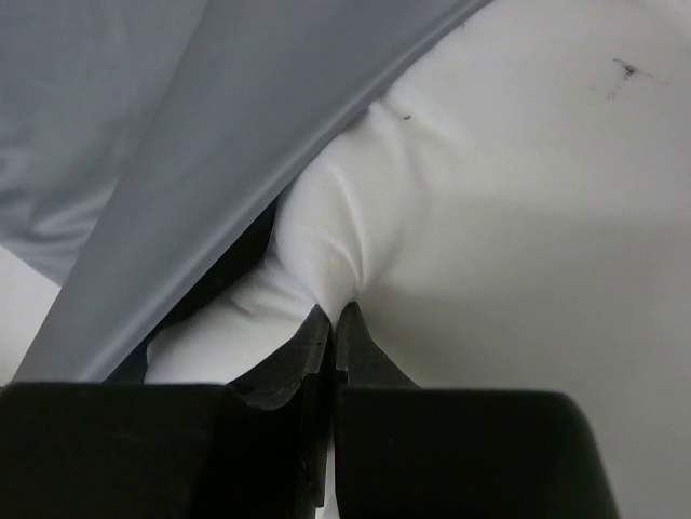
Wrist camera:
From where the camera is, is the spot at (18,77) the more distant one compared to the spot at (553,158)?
Yes.

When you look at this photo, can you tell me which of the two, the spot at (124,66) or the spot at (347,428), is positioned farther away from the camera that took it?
spot at (124,66)

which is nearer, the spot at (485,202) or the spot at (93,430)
spot at (93,430)

